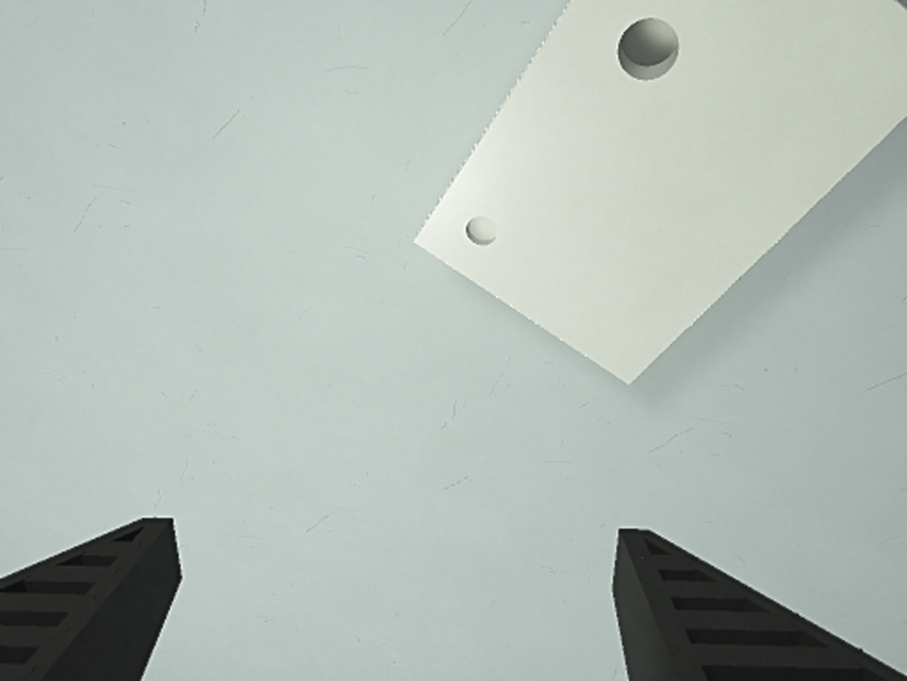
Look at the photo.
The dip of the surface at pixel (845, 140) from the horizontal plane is 0°.
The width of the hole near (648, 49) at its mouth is 2.1 cm.
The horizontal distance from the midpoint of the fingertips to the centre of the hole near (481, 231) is 5.5 cm.
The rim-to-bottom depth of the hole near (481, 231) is 0.5 cm.
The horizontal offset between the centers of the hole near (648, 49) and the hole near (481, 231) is 9.3 cm.
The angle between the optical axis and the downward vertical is 36°.
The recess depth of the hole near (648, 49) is 2.0 cm.
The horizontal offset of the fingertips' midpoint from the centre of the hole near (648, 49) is 4.0 cm.
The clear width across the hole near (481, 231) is 1.3 cm.
